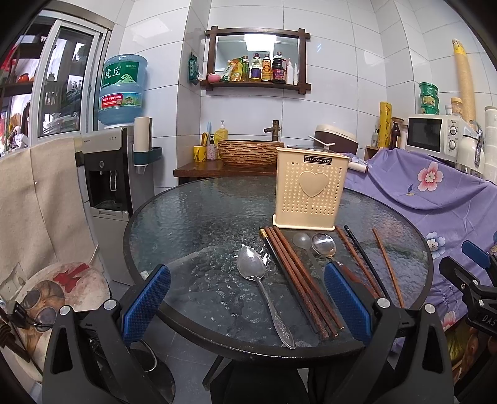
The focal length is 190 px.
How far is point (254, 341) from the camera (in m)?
0.155
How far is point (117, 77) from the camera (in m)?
0.593
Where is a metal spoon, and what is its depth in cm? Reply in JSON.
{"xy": [251, 265], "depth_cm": 24.4}
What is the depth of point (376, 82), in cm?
102.4
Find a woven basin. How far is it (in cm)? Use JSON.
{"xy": [240, 153], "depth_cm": 93.3}
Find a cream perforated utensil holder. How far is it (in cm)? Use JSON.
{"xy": [309, 177], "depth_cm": 33.6}
